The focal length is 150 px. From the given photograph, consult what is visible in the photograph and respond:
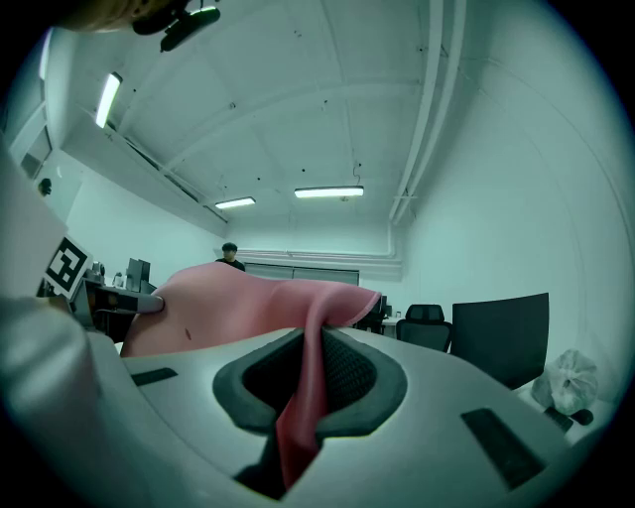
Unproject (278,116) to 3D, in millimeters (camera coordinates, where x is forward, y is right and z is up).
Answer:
(1657, -554, 1887)

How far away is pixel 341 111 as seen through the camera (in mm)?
1540

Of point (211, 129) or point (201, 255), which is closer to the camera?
point (211, 129)

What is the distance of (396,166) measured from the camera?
2267 mm

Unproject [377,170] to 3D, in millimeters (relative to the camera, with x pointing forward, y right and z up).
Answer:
(2449, 1089, 1476)

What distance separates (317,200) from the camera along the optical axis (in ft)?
11.535

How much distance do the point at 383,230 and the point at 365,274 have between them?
45.46 inches

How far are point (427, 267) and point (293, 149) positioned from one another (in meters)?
2.910

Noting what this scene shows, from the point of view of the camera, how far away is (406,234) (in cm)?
309.2

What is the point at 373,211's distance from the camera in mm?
3624

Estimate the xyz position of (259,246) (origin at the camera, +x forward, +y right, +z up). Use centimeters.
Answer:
(427.5, -172.6, 12.9)

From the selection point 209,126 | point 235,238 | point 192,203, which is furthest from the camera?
point 235,238

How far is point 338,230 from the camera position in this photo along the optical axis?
3772 mm

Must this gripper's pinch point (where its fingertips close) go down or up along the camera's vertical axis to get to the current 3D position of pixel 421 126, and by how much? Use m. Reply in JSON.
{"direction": "up", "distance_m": 1.291}

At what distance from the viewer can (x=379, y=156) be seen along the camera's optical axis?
214.9 centimetres

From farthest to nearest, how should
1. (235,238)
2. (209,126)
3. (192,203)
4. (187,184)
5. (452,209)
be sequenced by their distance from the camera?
(235,238), (192,203), (187,184), (209,126), (452,209)

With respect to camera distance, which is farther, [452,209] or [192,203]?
[192,203]

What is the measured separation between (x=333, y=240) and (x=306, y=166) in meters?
1.867

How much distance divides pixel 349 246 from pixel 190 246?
4.338 metres

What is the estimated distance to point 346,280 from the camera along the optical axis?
142.76 inches

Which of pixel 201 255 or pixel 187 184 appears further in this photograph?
pixel 201 255

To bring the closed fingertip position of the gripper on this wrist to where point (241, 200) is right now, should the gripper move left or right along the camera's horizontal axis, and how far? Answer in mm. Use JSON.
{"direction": "left", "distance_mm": 1579}

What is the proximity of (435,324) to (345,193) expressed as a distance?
7.013ft

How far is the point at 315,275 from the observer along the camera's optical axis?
387.3 cm

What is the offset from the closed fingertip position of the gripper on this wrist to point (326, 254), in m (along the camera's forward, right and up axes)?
(3.139, 0.204, -0.024)

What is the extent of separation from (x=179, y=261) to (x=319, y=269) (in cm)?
378.3

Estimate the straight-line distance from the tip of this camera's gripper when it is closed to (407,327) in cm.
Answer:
153.7
